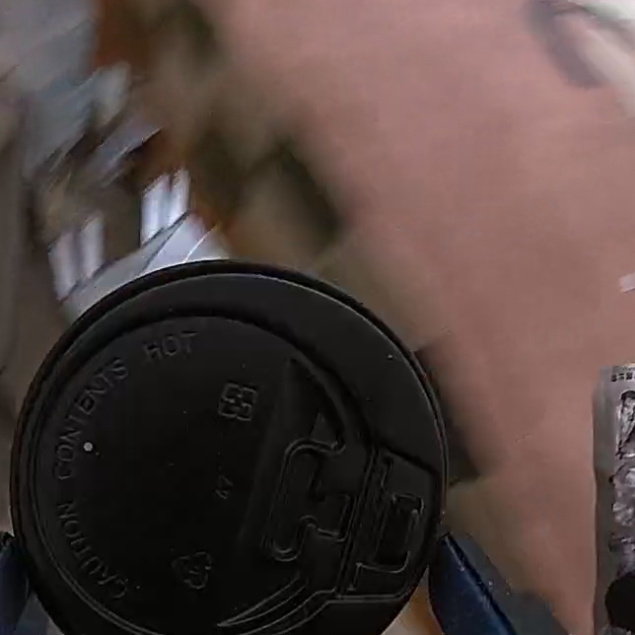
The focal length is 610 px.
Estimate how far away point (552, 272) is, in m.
0.326
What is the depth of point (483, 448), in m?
0.281
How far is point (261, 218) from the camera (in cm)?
40.6
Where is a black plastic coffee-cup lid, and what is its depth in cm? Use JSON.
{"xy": [226, 478], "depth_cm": 11.0}
